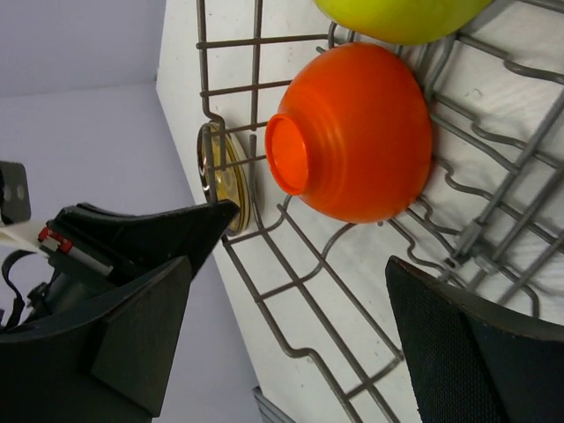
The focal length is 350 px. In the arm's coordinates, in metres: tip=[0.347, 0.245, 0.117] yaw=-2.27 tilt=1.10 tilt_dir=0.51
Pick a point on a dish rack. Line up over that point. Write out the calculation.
Dish rack: pixel (467, 244)
Spot straight below the gripper: (452, 202)
Error right in the picture ≈ 0.019 m
Error up in the picture ≈ -0.016 m
Picture right, in the arm's axes = (cos(yaw), sin(yaw)) = (cos(-2.27), sin(-2.27)) = (-0.644, -0.765)
Picture up, in the arm's axes = (-sin(yaw), cos(yaw)) = (0.765, -0.644)
Move = error right * picture right + error up * picture up = 0.019 * (-0.644, -0.765) + (-0.016) * (0.765, -0.644) = (-0.024, -0.004) m
Target = tip + move = (0.347, 0.245) + (-0.024, -0.004) = (0.323, 0.241) m
Distance to move = sqrt((-0.024)^2 + (-0.004)^2) = 0.024 m
Already lined up (within 0.02 m)? 0.024 >= 0.02, so no
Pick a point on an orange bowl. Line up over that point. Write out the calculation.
Orange bowl: pixel (347, 143)
Spot straight below the gripper: (452, 202)
Error right in the picture ≈ -0.028 m
Error up in the picture ≈ 0.034 m
Picture right, in the arm's axes = (cos(yaw), sin(yaw)) = (cos(-2.27), sin(-2.27)) = (-0.644, -0.765)
Picture up, in the arm's axes = (-sin(yaw), cos(yaw)) = (0.765, -0.644)
Move = error right * picture right + error up * picture up = -0.028 * (-0.644, -0.765) + 0.034 * (0.765, -0.644) = (0.044, 0.000) m
Target = tip + move = (0.347, 0.245) + (0.044, 0.000) = (0.391, 0.245) m
Distance to move = sqrt(0.044^2 + 0.000^2) = 0.044 m
Already lined up (within 0.02 m)? 0.044 >= 0.02, so no
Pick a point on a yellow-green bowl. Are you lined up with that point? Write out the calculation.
Yellow-green bowl: pixel (406, 22)
Spot straight below the gripper: (452, 202)
Error right in the picture ≈ -0.017 m
Error up in the picture ≈ 0.087 m
Picture right, in the arm's axes = (cos(yaw), sin(yaw)) = (cos(-2.27), sin(-2.27)) = (-0.644, -0.765)
Picture up, in the arm's axes = (-sin(yaw), cos(yaw)) = (0.765, -0.644)
Move = error right * picture right + error up * picture up = -0.017 * (-0.644, -0.765) + 0.087 * (0.765, -0.644) = (0.078, -0.043) m
Target = tip + move = (0.347, 0.245) + (0.078, -0.043) = (0.425, 0.202) m
Distance to move = sqrt(0.078^2 + (-0.043)^2) = 0.089 m
Lined up (within 0.02 m)? 0.089 >= 0.02, so no
